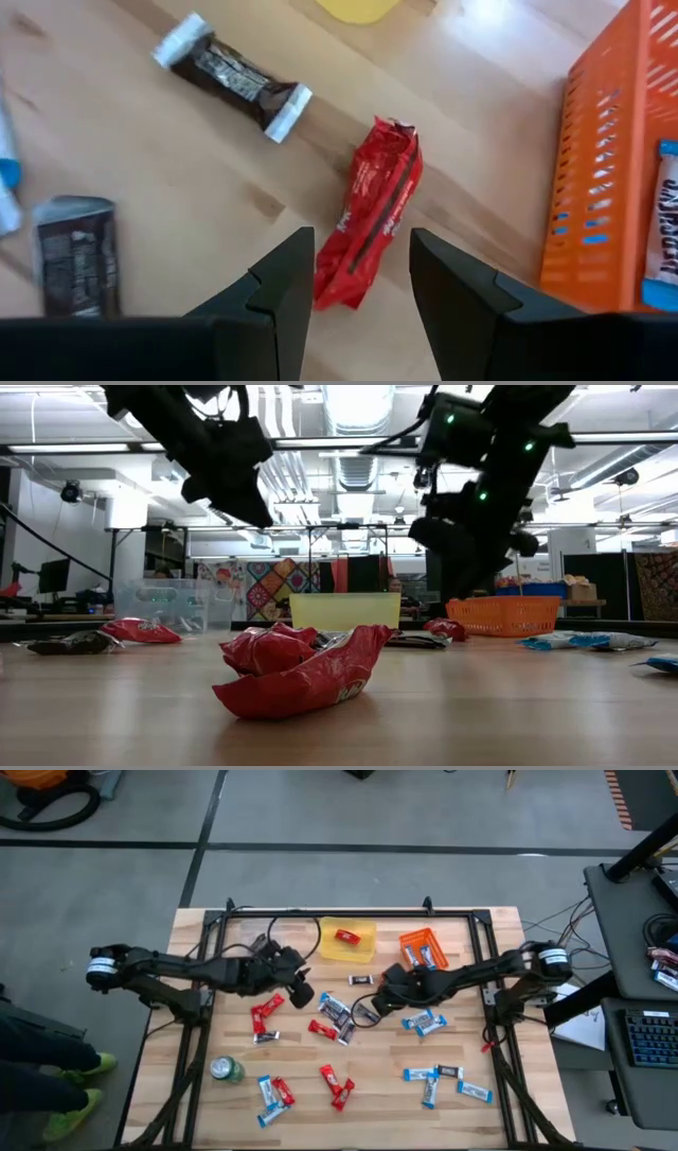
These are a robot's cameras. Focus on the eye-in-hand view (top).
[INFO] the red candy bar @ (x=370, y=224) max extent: 8 cm.
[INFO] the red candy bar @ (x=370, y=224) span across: 2 cm.
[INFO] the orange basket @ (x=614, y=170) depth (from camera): 13 cm.
